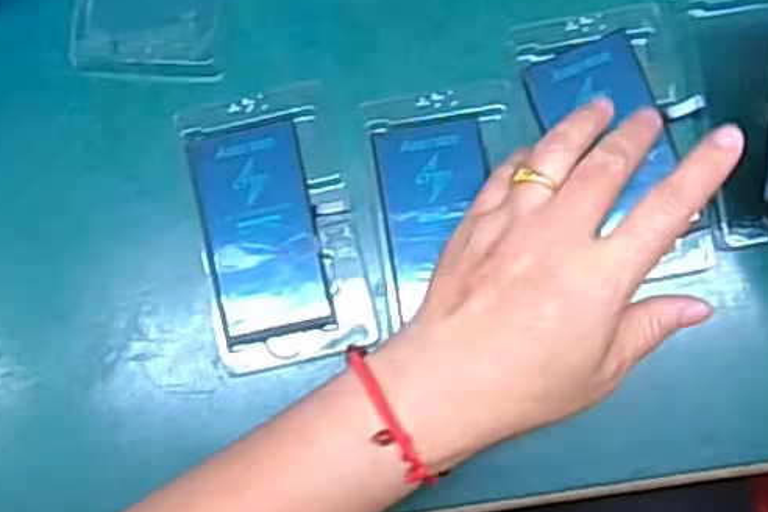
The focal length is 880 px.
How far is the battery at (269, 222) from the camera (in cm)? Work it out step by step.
Edges: (256, 100), (307, 363)
Physical span ≈ 12.5 cm
Span in the image = √((307 - 256)² + (363 - 100)²) = 268 px
Depth = focal length · physical span / span in the image = 880 · 12.5 / 268 = 41.0 cm
